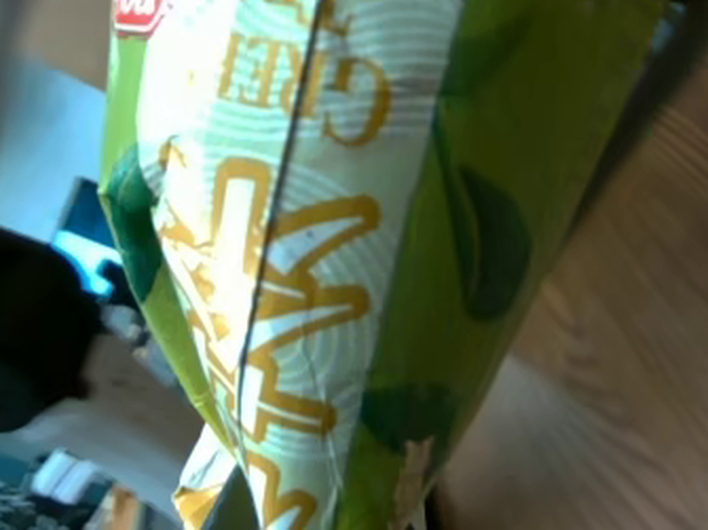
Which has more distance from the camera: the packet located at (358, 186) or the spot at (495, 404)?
the spot at (495, 404)
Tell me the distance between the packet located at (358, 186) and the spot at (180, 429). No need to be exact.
39cm
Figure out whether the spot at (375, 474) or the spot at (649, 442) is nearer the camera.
the spot at (375, 474)
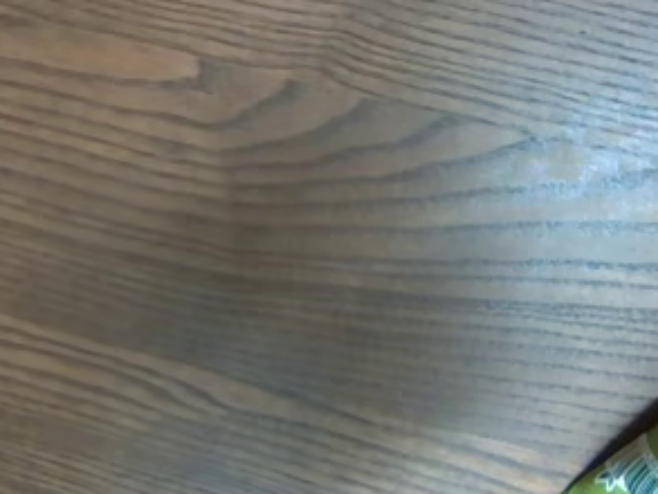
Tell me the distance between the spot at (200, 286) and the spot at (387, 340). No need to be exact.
8cm
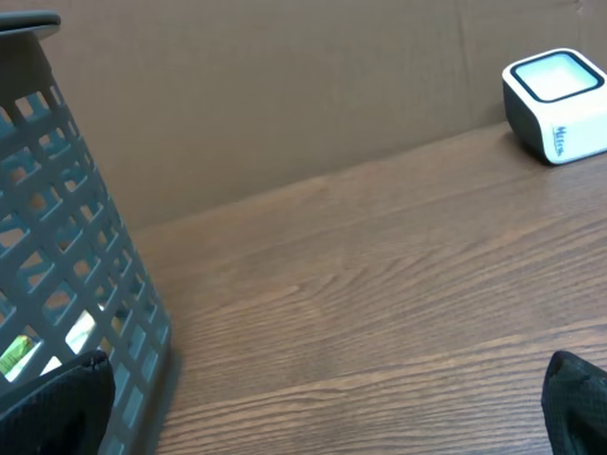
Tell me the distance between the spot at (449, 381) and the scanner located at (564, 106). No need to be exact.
32cm
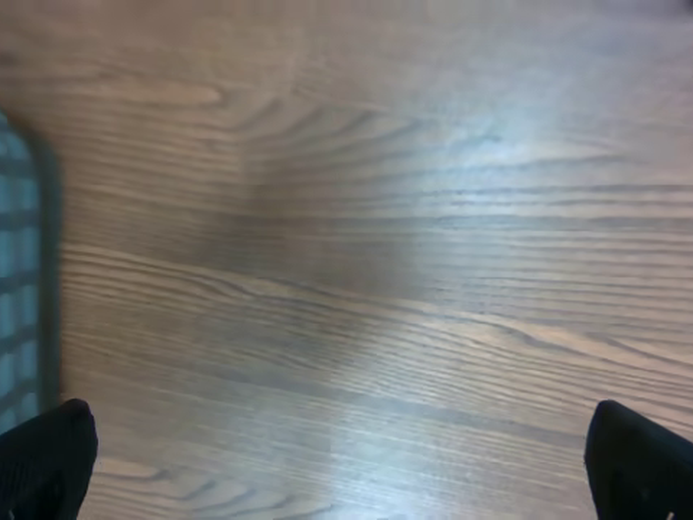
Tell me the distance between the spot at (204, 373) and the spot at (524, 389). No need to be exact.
23cm
